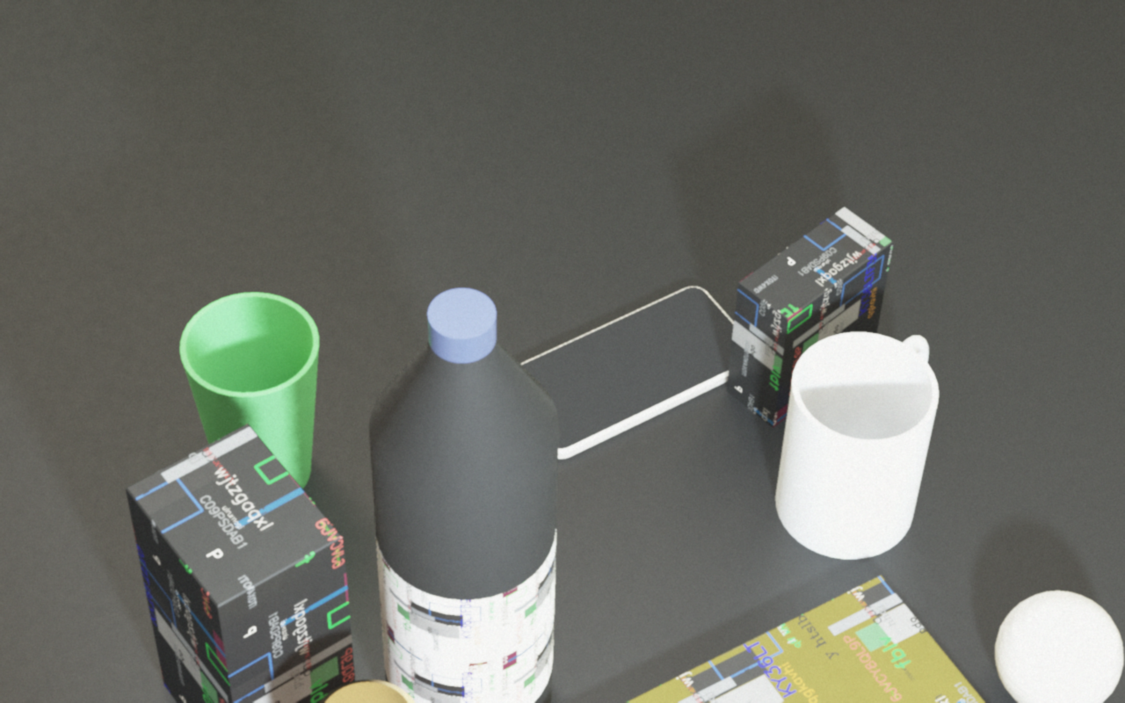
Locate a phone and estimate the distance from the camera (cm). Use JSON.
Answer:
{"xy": [635, 367], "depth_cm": 142.6}

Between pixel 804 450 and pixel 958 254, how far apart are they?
0.26 m

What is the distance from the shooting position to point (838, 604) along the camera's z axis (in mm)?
1302

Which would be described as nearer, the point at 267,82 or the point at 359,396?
the point at 359,396

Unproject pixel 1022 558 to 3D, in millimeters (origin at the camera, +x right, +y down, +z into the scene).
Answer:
(260, 117, 1350)

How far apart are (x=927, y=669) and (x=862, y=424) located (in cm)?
16.3

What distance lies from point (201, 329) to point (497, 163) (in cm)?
30.1

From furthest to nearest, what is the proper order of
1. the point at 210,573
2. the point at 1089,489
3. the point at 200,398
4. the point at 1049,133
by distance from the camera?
the point at 1049,133 > the point at 1089,489 > the point at 200,398 > the point at 210,573

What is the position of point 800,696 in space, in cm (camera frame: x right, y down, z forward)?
(12.6, 18.2, 126.3)

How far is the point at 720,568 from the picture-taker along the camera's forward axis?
1341 millimetres

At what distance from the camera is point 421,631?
45.88 inches

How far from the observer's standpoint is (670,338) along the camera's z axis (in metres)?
1.44

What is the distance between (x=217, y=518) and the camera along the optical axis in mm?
1140

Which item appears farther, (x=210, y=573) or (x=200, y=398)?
(x=200, y=398)

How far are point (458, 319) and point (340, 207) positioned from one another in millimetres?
490

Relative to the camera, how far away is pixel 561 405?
1405 millimetres

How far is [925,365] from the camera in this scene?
1305 mm

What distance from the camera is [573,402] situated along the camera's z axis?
140.7 cm
